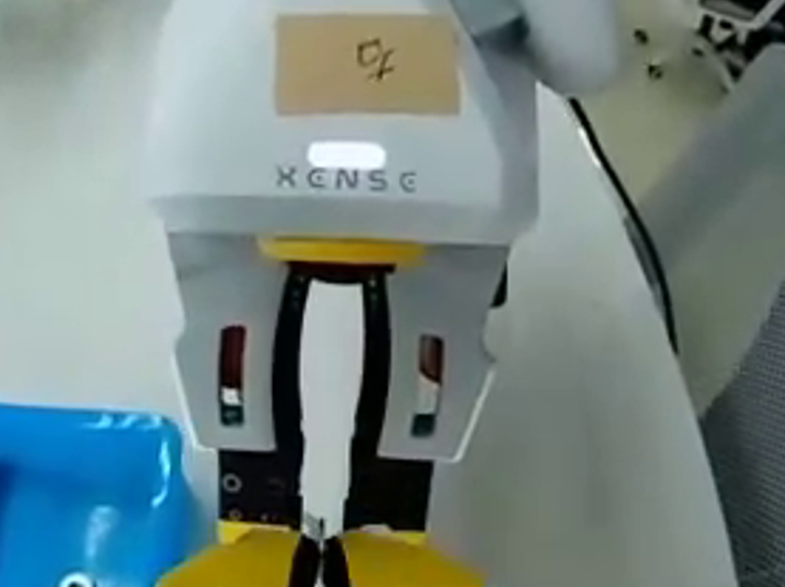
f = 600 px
If the blue container near (24, 500) were picked up and set down at the tan label, it would have traveled across the image to the right.
Pushing the blue container near (24, 500) to the tan label moves it, in depth from the camera, closer
The vertical direction in the picture that takes the blue container near (24, 500) to the tan label is up.
